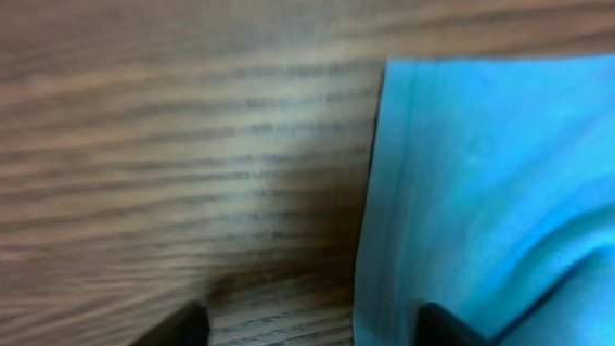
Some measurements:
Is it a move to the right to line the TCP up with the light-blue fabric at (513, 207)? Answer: Yes
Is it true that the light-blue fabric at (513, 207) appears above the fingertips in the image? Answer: Yes
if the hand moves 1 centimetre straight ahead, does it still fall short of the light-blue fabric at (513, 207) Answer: Yes
